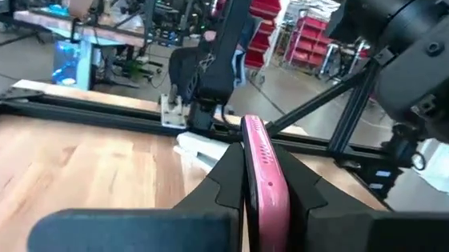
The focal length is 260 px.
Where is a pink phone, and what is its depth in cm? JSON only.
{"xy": [262, 163], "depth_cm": 7.9}
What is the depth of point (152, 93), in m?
2.86
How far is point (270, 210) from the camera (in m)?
0.07
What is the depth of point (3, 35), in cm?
323.9
